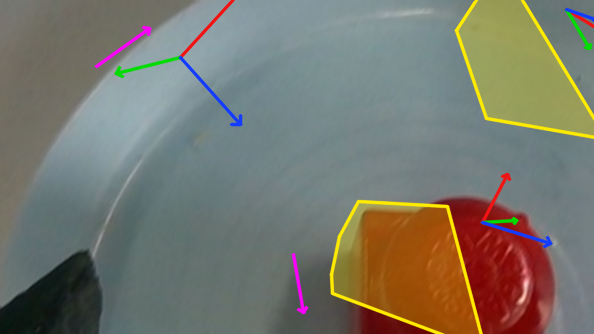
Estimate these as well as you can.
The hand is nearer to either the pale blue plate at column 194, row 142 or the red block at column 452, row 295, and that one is the red block.
